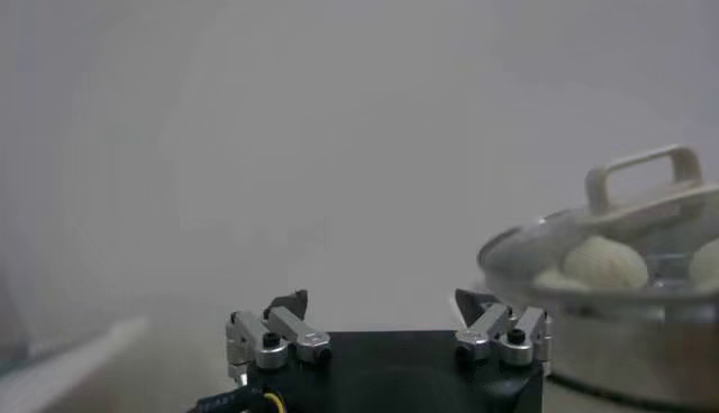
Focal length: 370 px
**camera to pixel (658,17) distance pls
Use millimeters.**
606 mm

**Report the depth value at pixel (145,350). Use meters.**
0.625 m

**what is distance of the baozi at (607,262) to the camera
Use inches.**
14.2 in

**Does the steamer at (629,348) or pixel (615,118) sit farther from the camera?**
pixel (615,118)

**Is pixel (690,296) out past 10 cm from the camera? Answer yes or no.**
yes

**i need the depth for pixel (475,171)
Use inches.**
24.3 in

